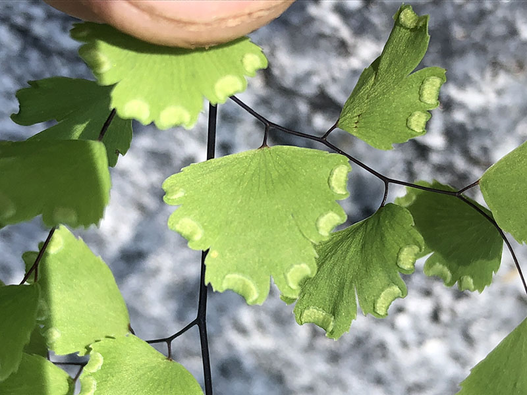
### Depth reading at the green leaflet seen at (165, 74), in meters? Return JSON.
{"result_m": 0.05}

